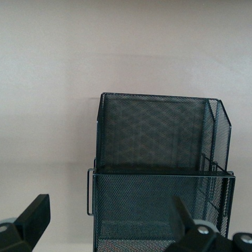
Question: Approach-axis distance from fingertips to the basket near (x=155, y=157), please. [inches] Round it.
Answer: about 13 inches

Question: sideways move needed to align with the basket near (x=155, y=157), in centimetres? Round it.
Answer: right by 9 centimetres

